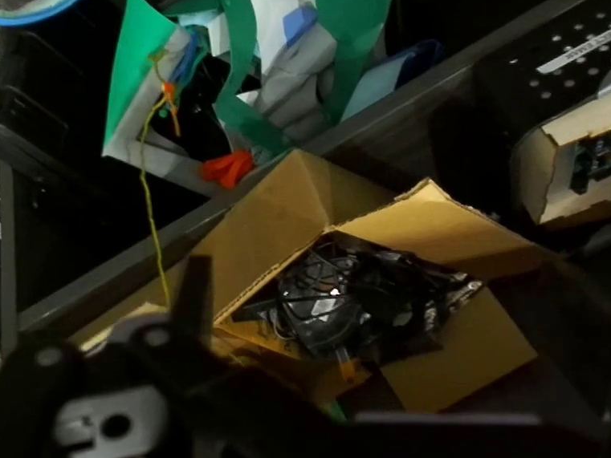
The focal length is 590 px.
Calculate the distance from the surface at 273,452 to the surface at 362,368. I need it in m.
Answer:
A straight line from the surface at 273,452 to the surface at 362,368 would be 0.808 m long.
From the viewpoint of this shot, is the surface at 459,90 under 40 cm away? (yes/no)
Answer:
no
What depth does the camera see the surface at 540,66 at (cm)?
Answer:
Looking through the camera, the surface at 540,66 is about 57.5 cm away.
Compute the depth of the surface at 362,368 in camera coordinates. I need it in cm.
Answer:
The camera sees the surface at 362,368 at a depth of 86.5 cm.
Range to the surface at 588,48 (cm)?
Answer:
Along the camera's viewing axis, the surface at 588,48 is 56.5 cm out.
